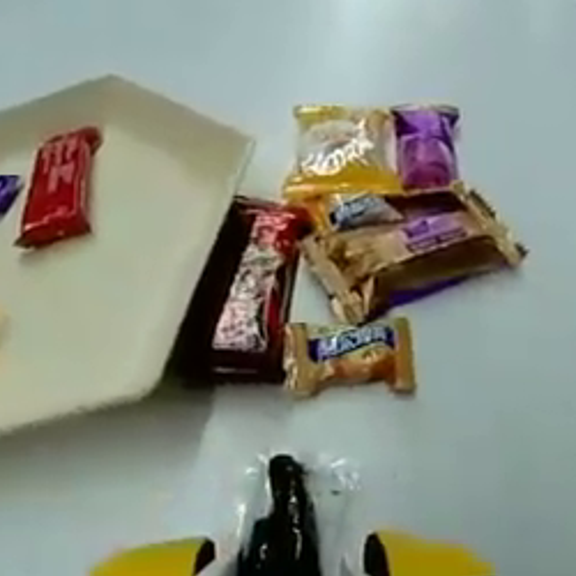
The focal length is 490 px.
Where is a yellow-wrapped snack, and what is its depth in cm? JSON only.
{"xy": [344, 155], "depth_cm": 20.5}
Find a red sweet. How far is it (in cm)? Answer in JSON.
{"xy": [56, 208], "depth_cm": 19.1}
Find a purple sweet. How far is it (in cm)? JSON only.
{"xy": [425, 127], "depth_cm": 21.8}
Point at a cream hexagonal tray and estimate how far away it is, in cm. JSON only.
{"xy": [93, 305], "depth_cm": 17.7}
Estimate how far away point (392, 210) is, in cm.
19.5
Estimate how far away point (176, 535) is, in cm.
13.6
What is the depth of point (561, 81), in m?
0.284
